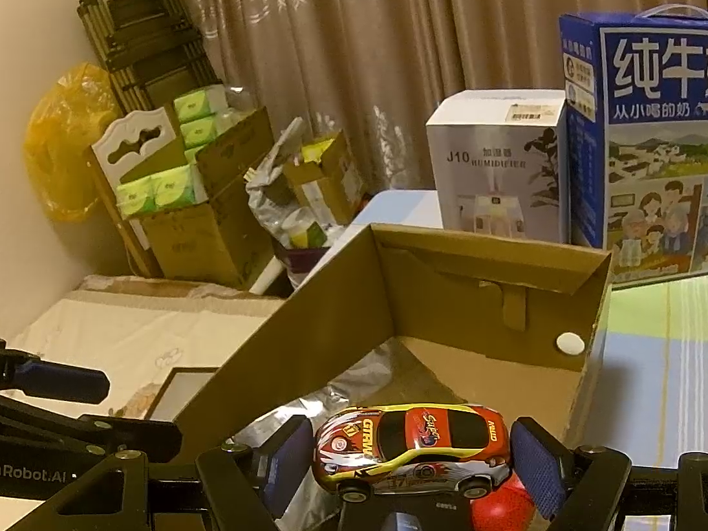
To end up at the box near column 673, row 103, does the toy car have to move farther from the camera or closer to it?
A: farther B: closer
A
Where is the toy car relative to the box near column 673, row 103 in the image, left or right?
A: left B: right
A
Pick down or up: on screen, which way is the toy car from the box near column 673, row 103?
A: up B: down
B
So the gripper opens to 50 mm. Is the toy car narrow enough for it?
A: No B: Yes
B
